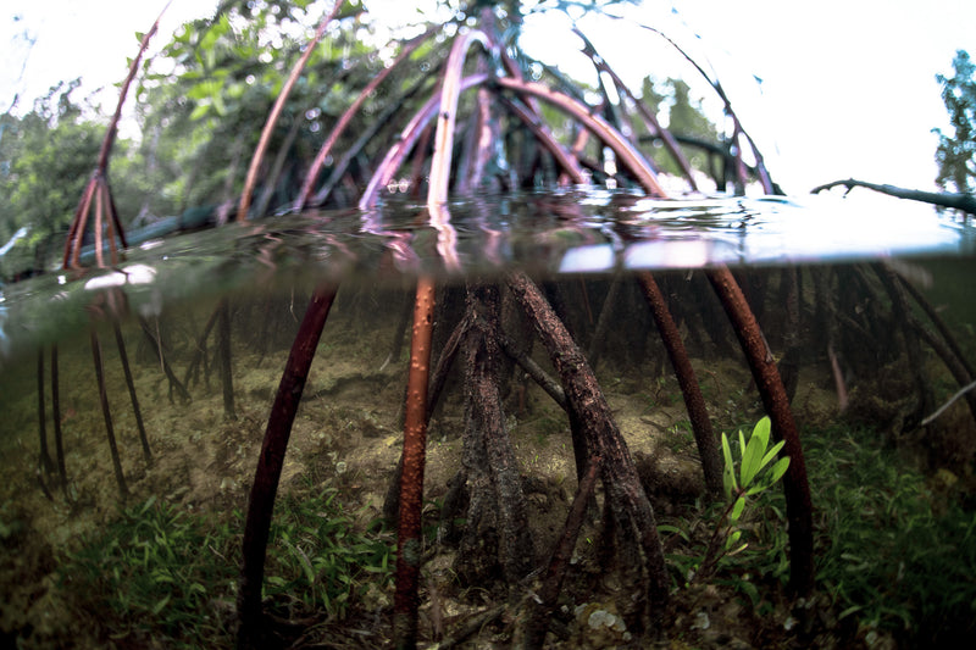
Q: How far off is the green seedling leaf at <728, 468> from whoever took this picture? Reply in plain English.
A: 92.0 cm or so.
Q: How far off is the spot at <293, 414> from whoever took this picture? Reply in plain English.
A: 100.5 cm or so.
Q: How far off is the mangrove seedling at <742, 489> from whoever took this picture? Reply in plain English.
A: 90.5 cm or so.
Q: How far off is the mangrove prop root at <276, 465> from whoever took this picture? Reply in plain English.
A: 98.0 cm or so.
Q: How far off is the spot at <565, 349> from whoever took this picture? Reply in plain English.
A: 102.7 cm or so.
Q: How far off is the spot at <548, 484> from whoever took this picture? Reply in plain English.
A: 98.3 cm or so.
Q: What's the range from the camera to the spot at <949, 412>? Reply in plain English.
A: The depth is 92.0 cm.
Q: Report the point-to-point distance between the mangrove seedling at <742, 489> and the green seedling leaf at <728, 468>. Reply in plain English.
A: I'd say 3.4 cm.
